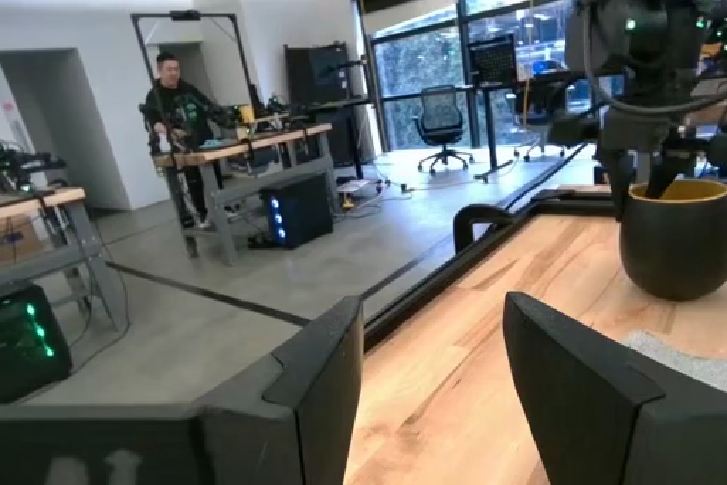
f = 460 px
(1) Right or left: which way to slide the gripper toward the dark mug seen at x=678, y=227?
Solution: Right.
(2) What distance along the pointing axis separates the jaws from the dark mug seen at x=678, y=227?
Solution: Approx. 30.7 centimetres.
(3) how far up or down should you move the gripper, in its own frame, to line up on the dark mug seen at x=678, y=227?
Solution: 8.4 centimetres down.
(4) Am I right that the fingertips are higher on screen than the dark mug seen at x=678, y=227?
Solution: No.
